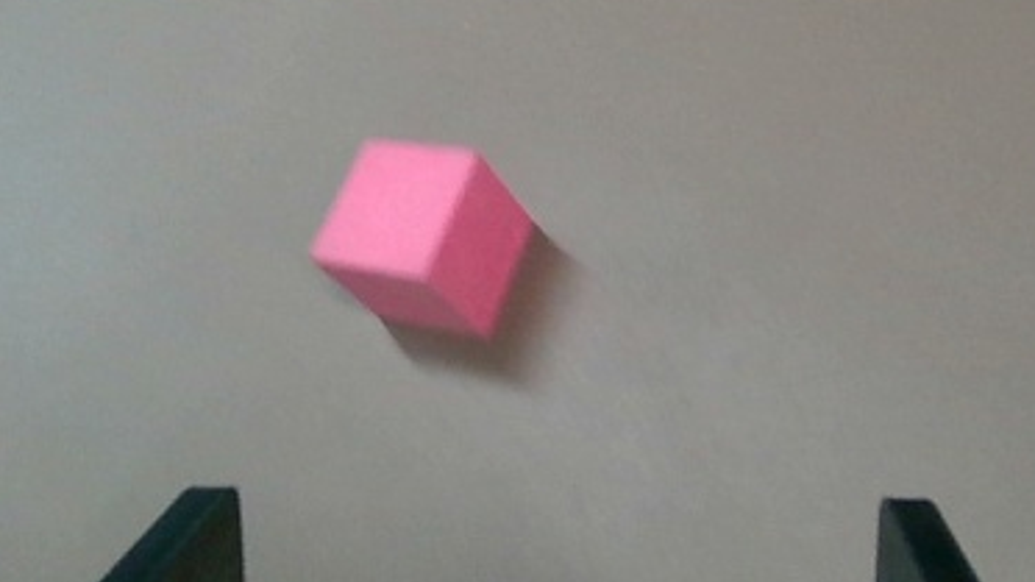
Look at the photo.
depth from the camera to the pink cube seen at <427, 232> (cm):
43
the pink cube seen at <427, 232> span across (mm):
83
